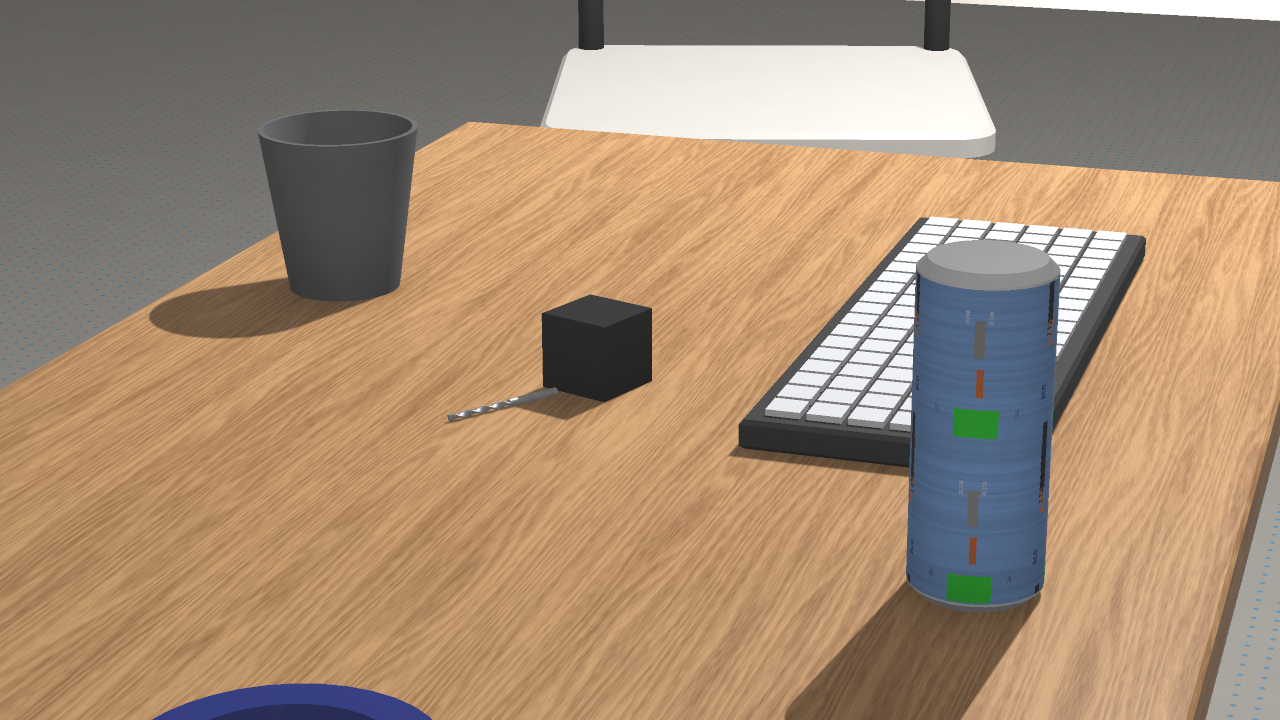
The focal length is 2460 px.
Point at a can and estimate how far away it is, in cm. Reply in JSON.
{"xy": [981, 423], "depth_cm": 90.3}
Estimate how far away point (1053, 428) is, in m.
1.112
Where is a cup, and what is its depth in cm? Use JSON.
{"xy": [341, 199], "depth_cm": 128.3}
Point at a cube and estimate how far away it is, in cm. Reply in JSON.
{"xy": [597, 347], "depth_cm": 115.0}
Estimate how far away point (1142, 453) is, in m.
1.090
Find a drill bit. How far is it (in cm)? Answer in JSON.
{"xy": [508, 402], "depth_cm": 115.0}
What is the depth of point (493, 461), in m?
1.085
